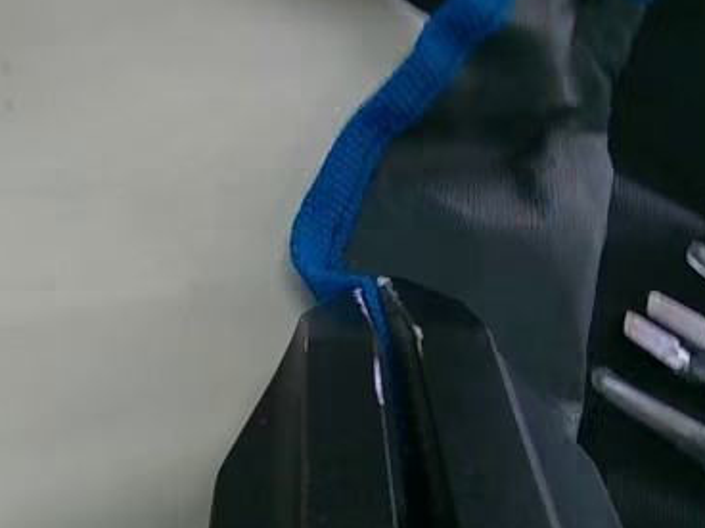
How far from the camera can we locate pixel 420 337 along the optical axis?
2.86 inches

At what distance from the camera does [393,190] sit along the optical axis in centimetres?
13.8

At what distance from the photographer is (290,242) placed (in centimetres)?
12.9

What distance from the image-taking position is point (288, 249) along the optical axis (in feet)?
0.42

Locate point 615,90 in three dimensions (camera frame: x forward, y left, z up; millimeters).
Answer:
(173, -59, 39)

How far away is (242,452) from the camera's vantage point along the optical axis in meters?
0.06

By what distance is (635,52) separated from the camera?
18.1 centimetres

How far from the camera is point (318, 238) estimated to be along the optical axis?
5.08 inches

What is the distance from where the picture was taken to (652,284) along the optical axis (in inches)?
5.94

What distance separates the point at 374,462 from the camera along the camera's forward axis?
0.06 meters
